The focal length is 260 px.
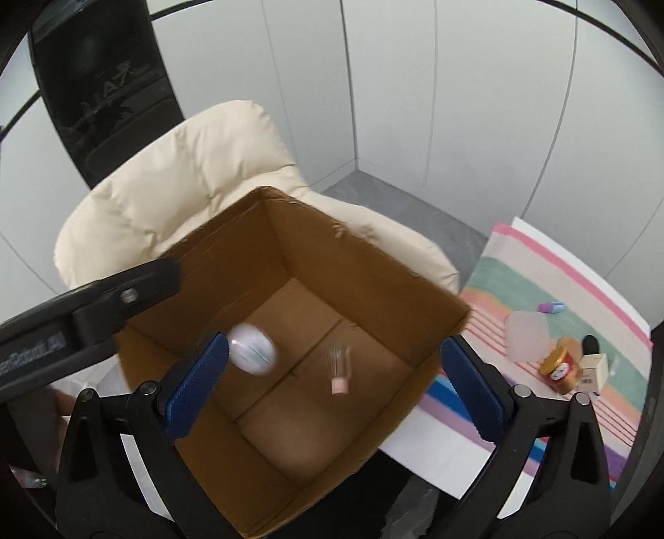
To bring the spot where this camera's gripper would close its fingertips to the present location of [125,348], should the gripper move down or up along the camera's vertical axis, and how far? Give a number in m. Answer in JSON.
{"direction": "down", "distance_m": 0.061}

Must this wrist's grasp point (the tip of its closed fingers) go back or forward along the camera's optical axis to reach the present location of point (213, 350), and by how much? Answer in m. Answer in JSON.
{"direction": "back", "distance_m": 0.036}

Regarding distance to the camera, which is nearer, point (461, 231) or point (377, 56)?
point (377, 56)

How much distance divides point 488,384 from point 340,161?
131.0 centimetres

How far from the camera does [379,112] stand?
3.250 feet

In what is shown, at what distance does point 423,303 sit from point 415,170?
1010 millimetres

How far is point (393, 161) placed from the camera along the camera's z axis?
114.7 centimetres

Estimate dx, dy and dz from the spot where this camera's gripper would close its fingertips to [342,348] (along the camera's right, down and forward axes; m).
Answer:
(0.014, 0.101, 0.261)

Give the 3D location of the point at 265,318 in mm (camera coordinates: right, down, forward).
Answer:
(-120, 101, 437)

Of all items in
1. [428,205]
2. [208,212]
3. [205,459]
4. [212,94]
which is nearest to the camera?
[205,459]

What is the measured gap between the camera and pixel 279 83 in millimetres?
759

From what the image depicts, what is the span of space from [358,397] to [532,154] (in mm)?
887

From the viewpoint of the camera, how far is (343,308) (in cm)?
40.4

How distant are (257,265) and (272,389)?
0.20 meters

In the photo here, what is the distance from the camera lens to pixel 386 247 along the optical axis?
39.0 centimetres

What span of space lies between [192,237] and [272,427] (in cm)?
29.3

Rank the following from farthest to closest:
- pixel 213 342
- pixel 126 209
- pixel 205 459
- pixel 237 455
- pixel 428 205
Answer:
pixel 428 205, pixel 126 209, pixel 237 455, pixel 205 459, pixel 213 342

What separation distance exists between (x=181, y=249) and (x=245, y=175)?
0.23 m

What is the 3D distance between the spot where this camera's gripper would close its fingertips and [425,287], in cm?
12.1

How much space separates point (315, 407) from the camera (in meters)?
0.34

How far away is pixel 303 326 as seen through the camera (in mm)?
420

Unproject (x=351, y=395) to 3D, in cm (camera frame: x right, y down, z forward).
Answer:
(2.8, 19.9, 34.4)

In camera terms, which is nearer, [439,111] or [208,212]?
[208,212]

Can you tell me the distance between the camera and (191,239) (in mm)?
282

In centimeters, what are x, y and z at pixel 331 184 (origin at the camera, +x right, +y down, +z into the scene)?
(-0.7, -41.0, 130.8)

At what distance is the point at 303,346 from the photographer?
1.309ft
